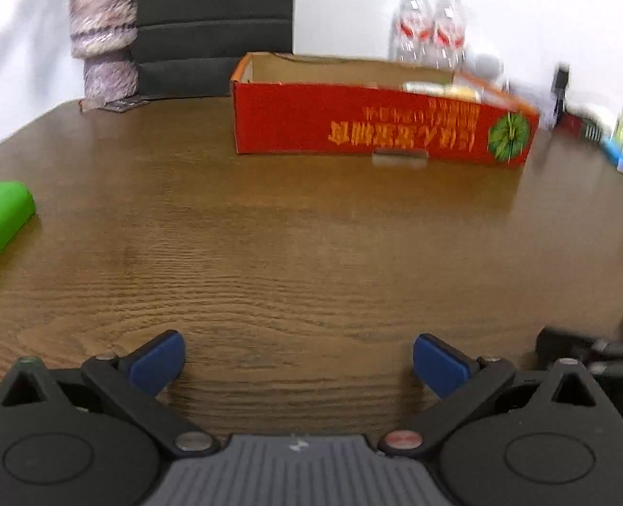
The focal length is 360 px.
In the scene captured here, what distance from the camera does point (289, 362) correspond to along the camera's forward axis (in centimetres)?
15.3

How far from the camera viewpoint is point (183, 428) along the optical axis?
2.50 inches

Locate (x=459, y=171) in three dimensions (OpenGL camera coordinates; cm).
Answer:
(14.6, 8.0, -32.6)

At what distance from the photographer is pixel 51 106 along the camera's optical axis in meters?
0.583

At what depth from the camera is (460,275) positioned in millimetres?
205

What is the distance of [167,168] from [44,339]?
196 millimetres

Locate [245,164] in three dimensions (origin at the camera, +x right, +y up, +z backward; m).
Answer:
(-0.058, 0.078, -0.307)

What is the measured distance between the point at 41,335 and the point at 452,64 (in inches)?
26.59

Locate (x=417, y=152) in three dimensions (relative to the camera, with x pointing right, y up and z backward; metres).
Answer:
(0.106, 0.100, -0.337)

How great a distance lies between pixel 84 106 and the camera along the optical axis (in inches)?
18.86

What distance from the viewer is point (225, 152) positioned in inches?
12.90

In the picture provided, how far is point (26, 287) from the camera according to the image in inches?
6.69

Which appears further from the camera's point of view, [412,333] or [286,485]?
[412,333]

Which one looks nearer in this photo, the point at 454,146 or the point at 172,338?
the point at 172,338

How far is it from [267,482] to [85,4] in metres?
0.644

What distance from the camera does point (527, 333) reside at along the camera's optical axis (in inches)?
6.63

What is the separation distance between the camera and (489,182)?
0.315 metres

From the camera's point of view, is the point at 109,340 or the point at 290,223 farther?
the point at 290,223

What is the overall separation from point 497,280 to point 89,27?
63.1 centimetres

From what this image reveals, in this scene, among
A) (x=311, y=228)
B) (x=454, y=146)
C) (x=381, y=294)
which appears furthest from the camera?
(x=454, y=146)

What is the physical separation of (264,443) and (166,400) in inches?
3.63

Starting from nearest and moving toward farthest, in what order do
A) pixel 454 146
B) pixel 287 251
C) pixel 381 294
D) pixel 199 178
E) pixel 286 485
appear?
1. pixel 286 485
2. pixel 381 294
3. pixel 287 251
4. pixel 199 178
5. pixel 454 146

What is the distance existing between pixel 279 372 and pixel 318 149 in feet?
0.765
